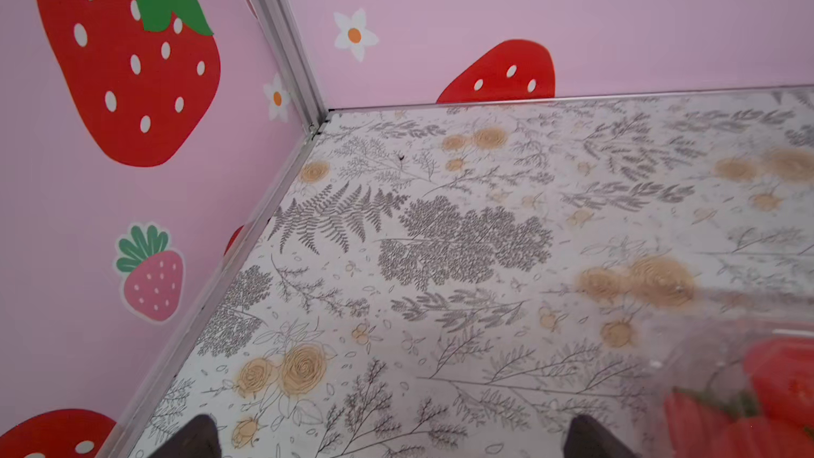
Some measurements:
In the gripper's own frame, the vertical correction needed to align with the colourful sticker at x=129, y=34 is 85 millimetres up.
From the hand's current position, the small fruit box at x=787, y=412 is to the right.
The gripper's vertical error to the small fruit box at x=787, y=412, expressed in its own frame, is 43 millimetres down.
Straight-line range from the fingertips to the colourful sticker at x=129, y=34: 389 millimetres.
